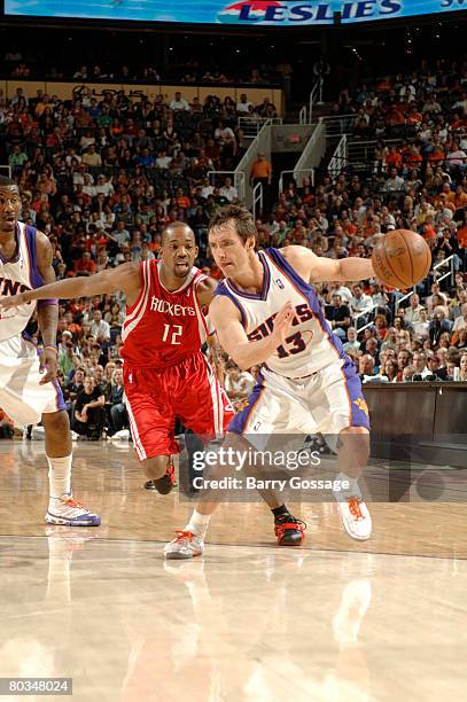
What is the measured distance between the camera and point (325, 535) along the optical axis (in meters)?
5.08

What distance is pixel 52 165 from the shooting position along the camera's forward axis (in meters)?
17.8

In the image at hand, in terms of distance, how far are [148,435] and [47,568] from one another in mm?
1123

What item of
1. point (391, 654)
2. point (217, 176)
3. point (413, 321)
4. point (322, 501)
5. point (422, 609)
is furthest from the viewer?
point (217, 176)

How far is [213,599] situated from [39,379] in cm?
210

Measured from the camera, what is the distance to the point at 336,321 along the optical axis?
1238 cm

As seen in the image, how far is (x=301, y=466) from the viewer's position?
7.17m

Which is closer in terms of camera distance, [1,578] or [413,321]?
[1,578]

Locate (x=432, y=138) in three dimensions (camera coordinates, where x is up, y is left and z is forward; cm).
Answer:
(370, -345, 1725)

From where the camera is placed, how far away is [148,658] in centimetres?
271

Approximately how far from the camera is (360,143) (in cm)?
1919

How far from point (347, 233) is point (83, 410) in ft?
16.5

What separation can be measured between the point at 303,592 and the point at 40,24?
1785 centimetres

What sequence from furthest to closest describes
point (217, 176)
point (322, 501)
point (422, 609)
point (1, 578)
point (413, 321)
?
point (217, 176) > point (413, 321) > point (322, 501) > point (1, 578) > point (422, 609)

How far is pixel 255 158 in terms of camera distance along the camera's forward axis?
20.0m

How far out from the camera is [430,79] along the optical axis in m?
20.0

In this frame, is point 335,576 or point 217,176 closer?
point 335,576

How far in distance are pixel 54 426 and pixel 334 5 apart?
54.4 feet

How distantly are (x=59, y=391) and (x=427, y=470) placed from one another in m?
4.06

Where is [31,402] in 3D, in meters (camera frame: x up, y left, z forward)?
(-0.27, 1.05, 5.18)

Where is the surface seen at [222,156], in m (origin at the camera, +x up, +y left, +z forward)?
(3.84, 0.23, 19.58)

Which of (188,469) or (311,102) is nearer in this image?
(188,469)

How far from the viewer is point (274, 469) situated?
501cm
